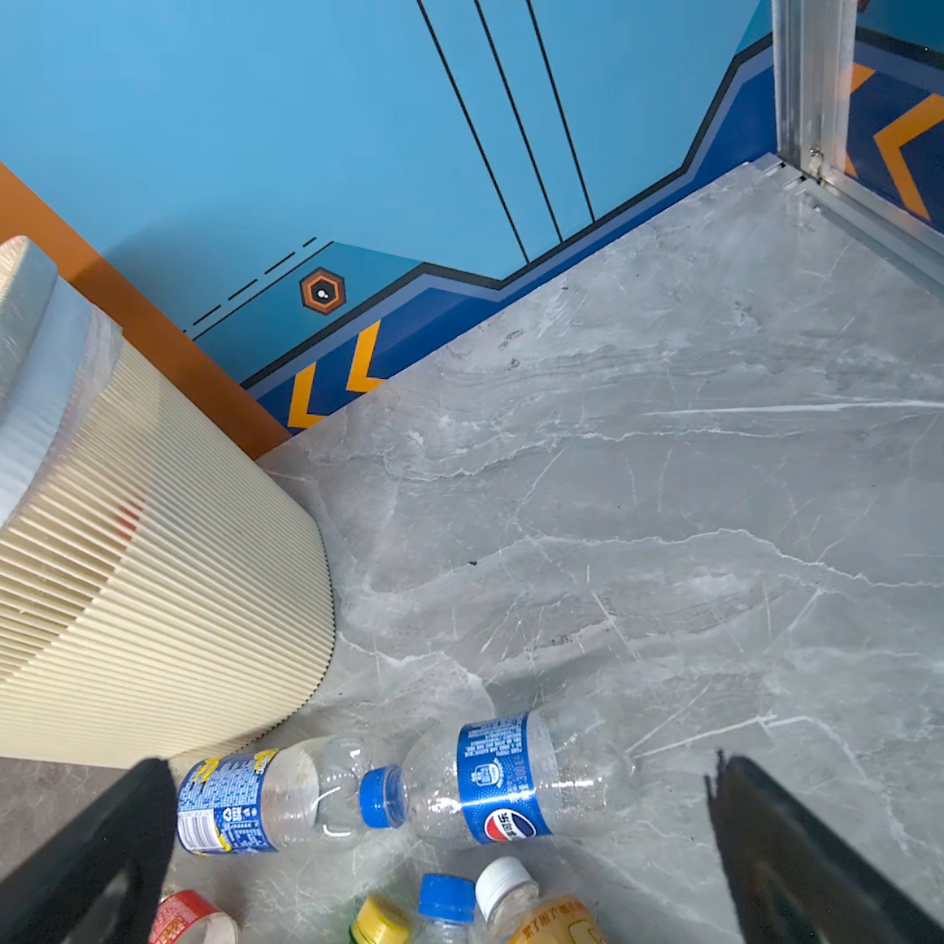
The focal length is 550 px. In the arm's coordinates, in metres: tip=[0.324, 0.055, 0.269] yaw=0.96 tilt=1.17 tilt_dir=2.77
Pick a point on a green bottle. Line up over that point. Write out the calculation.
Green bottle: pixel (381, 929)
Going straight down, the gripper lands at: (680, 867)
Gap right in the picture ~ -0.149 m
Gap up in the picture ~ -0.023 m
Picture right, in the arm's axes = (cos(yaw), sin(yaw)) = (cos(0.96), sin(0.96)) = (0.574, 0.819)
Picture up, in the arm's axes = (-sin(yaw), cos(yaw)) = (-0.819, 0.574)
Move = gap right * picture right + gap up * picture up = -0.149 * (0.574, 0.819) + (-0.023) * (-0.819, 0.574) = (-0.067, -0.135) m
Target = tip + move = (0.324, 0.055) + (-0.067, -0.135) = (0.257, -0.080) m
Distance to move = sqrt((-0.067)**2 + (-0.135)**2) = 0.151 m
Lined up to begin with (within 0.02 m)? 0.151 >= 0.02, so no
